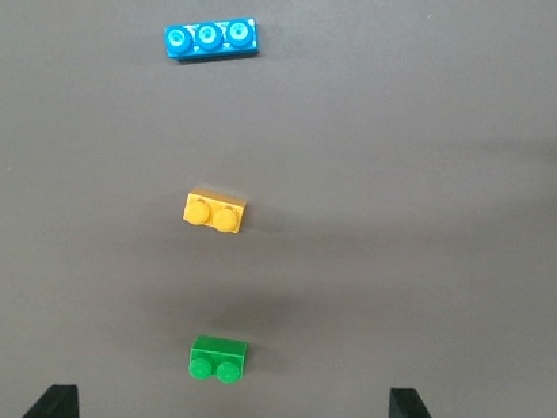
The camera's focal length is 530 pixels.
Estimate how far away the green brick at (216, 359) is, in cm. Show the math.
Real size: about 6.2 cm
Edges: (190, 355), (243, 364)
Size in the image = sqrt((243 - 190)^2 + (364 - 355)^2) = 54 px
Distance from the camera = focal length * real size / size in the image = 530 * 6.2 / 54 = 60.9 cm
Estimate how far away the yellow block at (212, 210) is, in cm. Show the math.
Real size: about 6.1 cm
Edges: (185, 203), (241, 218)
Size in the image = sqrt((241 - 185)^2 + (218 - 203)^2) = 58 px
Distance from the camera = focal length * real size / size in the image = 530 * 6.1 / 58 = 55.7 cm
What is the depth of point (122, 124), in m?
0.60
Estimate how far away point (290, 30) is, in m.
0.57
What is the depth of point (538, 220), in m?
0.60
